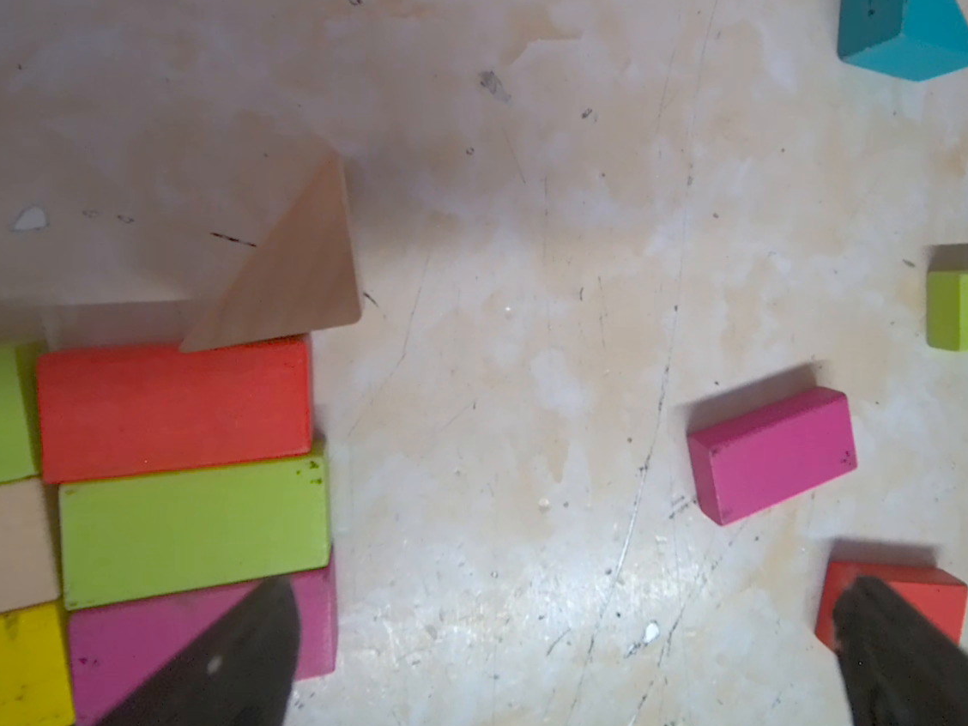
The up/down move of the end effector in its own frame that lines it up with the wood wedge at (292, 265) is 2.8 cm up.
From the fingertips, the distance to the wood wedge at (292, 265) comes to 9.8 cm.
